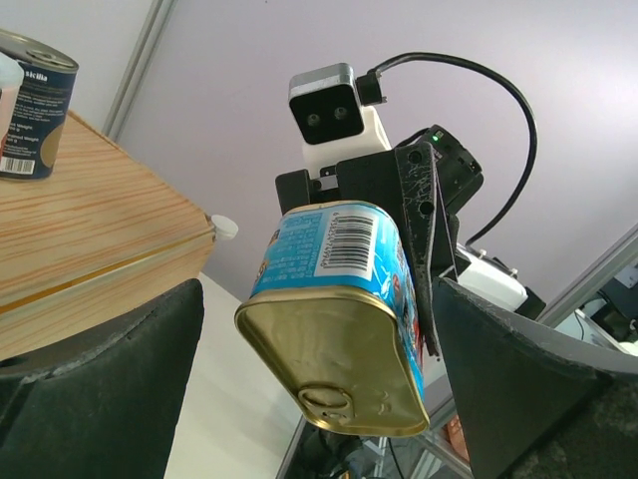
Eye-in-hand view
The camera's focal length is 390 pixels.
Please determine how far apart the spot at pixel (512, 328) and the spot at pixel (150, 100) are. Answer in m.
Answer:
0.963m
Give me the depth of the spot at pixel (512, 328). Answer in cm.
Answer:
9.4cm
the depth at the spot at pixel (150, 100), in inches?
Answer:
34.6in
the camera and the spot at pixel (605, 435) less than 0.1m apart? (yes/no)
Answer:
Yes
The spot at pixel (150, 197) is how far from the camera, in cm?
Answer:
43.8cm
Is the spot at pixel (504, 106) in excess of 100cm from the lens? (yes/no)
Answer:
No
